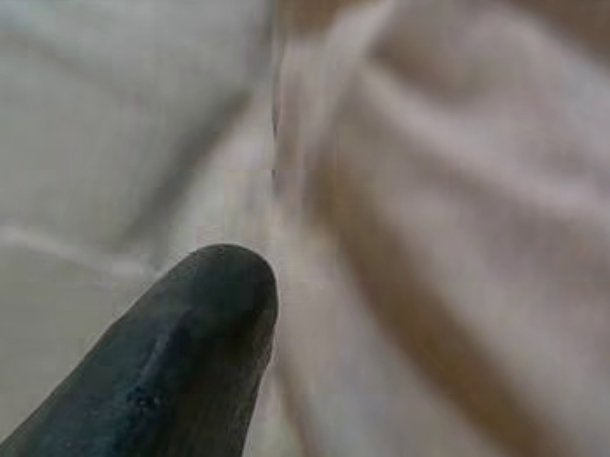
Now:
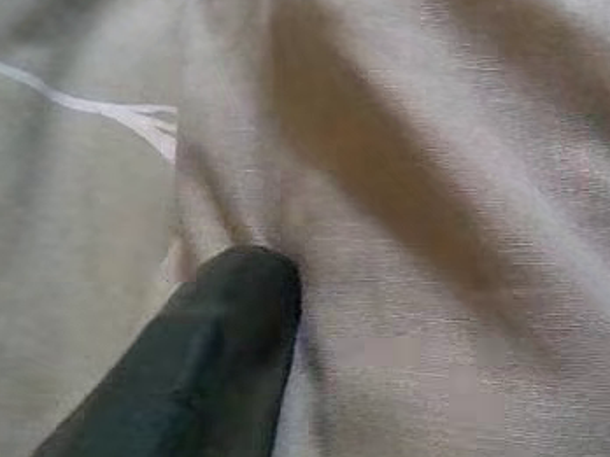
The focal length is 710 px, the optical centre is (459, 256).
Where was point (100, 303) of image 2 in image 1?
hidden
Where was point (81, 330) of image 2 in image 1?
hidden
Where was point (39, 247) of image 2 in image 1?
hidden
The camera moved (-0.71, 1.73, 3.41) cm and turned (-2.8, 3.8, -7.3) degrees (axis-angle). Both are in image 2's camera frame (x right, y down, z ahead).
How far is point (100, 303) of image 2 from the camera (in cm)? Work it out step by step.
In image 1: hidden, so can't triangulate
Depth by eye: about 12.7 cm
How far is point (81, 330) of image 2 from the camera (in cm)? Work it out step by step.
In image 1: hidden, so can't triangulate
Depth by eye: about 12.4 cm
